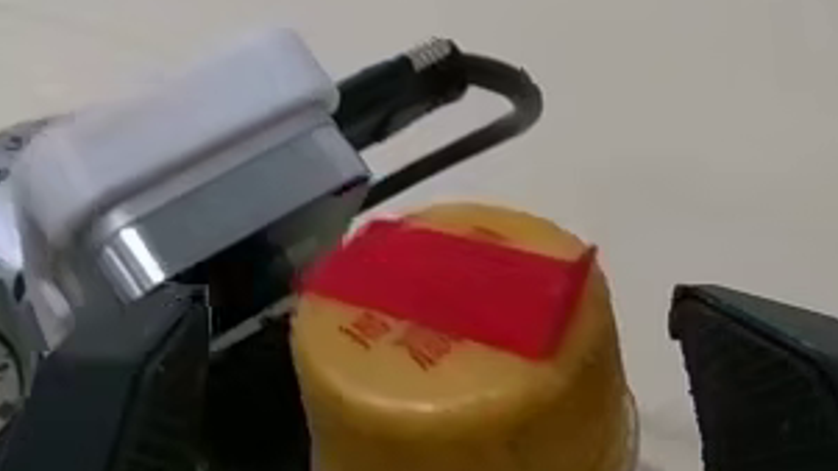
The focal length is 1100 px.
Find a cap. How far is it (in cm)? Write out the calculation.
Pixel: (463, 452)
Opposite edges: (307, 413), (619, 356)
Apparent size = √((619 − 307)² + (413 − 356)²) = 317 px
Actual size ≈ 2.6 cm
Distance = focal length × actual size / apparent size = 1100 × 2.6 / 317 = 9.0 cm
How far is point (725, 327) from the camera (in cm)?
9.3
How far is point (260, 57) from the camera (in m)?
0.15
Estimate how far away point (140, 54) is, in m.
0.58
